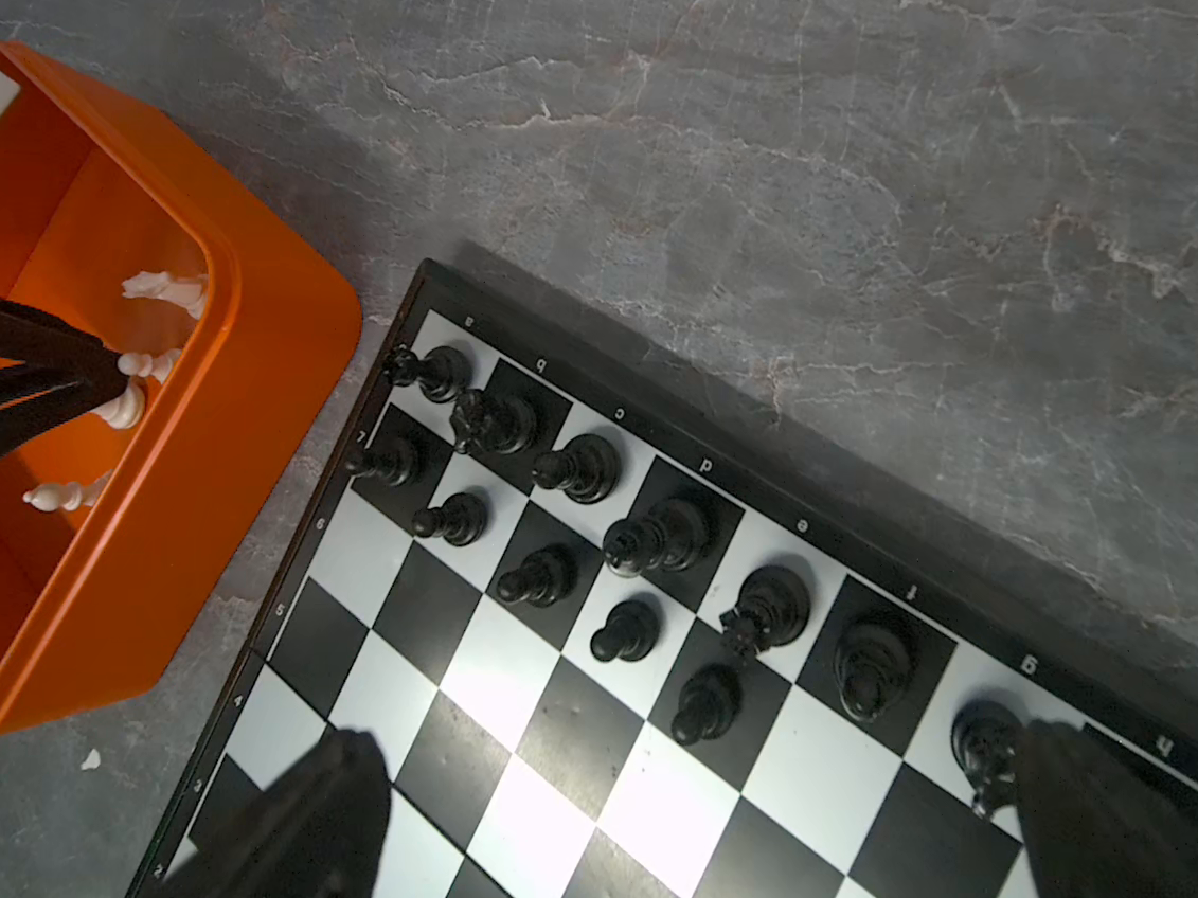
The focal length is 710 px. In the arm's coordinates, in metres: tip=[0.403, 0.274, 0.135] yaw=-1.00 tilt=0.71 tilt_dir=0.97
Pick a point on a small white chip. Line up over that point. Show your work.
Small white chip: pixel (92, 757)
Spot straight below the gripper: (808, 628)
Offset right in the image ≈ -0.295 m
Offset up in the image ≈ -0.065 m
Image right, in the arm's axes = (cos(yaw), sin(yaw)) = (cos(-1.00), sin(-1.00)) = (0.540, -0.841)
Image up, in the arm's axes = (-sin(yaw), cos(yaw)) = (0.841, 0.540)
Move = offset right · image right + offset up · image up = -0.295 · (0.540, -0.841) + (-0.065) · (0.841, 0.540) = (-0.214, 0.213) m
Goal = tip + move = (0.403, 0.274) + (-0.214, 0.213) = (0.189, 0.487) m
Length of the move = √((-0.214)² + 0.213²) = 0.302 m
Lined up before the move (within 0.02 m)? 0.302 ≥ 0.02, so no
